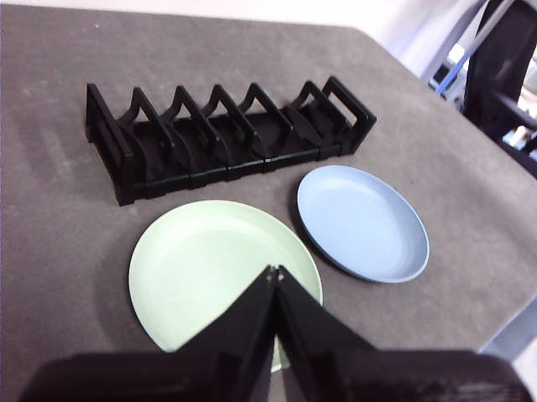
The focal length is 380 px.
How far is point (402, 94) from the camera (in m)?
0.894
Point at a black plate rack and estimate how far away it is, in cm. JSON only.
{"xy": [164, 154], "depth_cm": 42.7}
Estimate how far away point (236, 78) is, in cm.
68.2
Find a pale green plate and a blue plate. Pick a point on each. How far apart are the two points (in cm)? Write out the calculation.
Pale green plate: pixel (200, 255), depth: about 41.8 cm
Blue plate: pixel (361, 222), depth: about 54.7 cm
Difference across the image: about 20.8 cm
Depth difference = 54.7 - 41.8 = 12.9 cm
Distance = sqrt(difference across the image^2 + depth difference^2) = sqrt(20.8^2 + 12.9^2) = 24.5 cm
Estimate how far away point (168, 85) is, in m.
0.595
